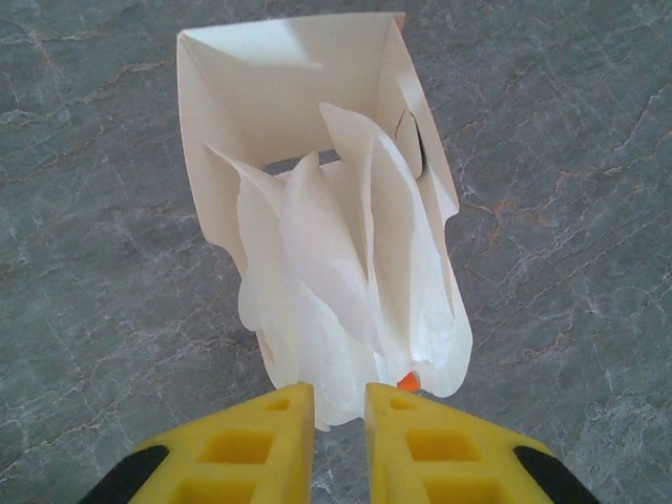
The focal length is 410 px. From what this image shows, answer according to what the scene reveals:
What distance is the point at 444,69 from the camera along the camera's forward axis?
0.247 metres

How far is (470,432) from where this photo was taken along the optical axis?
6.9 centimetres

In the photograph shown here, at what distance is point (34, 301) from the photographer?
0.196 meters

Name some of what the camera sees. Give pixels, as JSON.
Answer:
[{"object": "open box", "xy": [263, 84]}]

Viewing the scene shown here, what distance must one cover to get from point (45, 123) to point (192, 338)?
13.3 centimetres

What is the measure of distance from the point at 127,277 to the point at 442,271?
0.160 m

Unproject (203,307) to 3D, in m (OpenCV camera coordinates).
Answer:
(-0.069, 0.030, 0.207)

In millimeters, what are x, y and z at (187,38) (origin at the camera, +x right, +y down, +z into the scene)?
(-37, -50, 97)

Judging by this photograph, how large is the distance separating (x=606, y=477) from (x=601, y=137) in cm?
20.2

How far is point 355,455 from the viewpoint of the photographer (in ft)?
0.687

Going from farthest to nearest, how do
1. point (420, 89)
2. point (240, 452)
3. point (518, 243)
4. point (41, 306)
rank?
point (518, 243)
point (41, 306)
point (420, 89)
point (240, 452)

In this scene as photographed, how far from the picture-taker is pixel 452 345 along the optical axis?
131 millimetres

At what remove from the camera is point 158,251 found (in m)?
0.207

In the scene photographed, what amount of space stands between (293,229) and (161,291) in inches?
5.24

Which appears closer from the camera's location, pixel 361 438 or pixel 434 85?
pixel 361 438

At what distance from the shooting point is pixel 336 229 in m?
0.104

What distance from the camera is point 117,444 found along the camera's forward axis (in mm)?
193

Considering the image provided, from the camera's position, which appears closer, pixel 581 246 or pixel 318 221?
pixel 318 221
